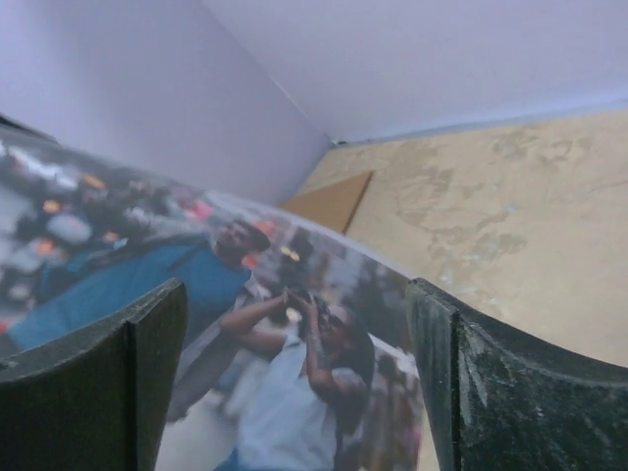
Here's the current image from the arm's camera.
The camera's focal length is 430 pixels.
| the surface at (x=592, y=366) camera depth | 74 mm |
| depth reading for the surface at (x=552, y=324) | 358 mm |
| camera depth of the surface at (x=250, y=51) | 910 mm |
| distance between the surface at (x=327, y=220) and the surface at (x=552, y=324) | 456 mm |
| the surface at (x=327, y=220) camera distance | 766 mm |
